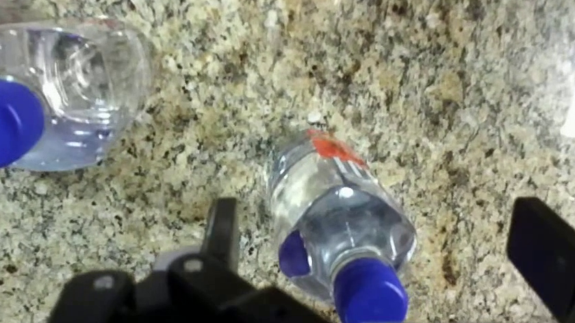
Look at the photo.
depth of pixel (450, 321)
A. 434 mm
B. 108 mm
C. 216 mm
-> A
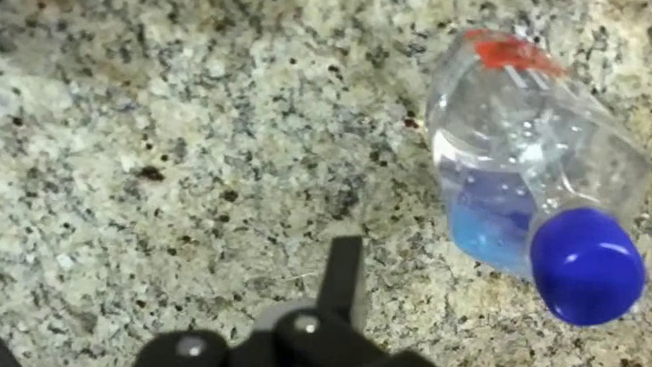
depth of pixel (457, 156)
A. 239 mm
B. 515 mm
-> A
